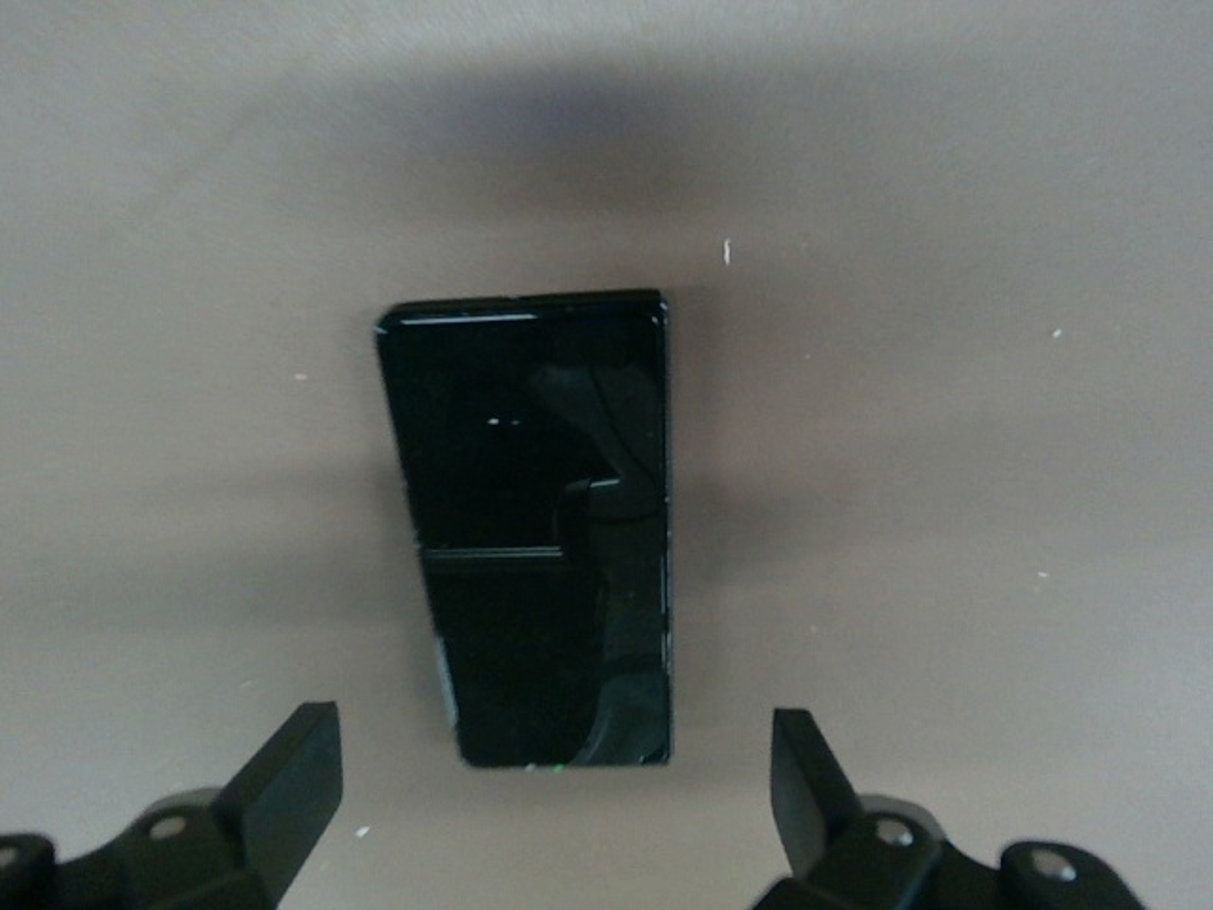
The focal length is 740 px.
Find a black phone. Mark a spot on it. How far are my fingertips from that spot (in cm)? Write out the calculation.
Where the fingertips would meet: pixel (562, 725), depth ≈ 16.4 cm
Black phone: pixel (527, 402), depth ≈ 18.4 cm
Ahead = object depth − fingertip depth = 18.4 − 16.4 = 2.0 cm
Right of the fingertips ≈ -1.0 cm
Down from the fingertips ≈ -7.3 cm
Total distance = √(ahead² + right² + down²) = √(2.0² + (-1.0)² + (-7.3)²) = 7.6 cm
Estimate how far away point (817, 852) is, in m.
0.115
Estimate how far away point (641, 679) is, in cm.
22.8
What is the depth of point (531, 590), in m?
0.212
